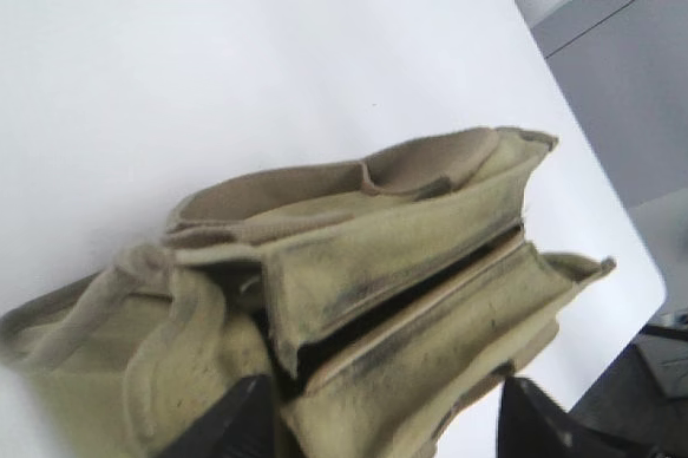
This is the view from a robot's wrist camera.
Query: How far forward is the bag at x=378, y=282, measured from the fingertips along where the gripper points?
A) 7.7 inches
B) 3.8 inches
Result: B)
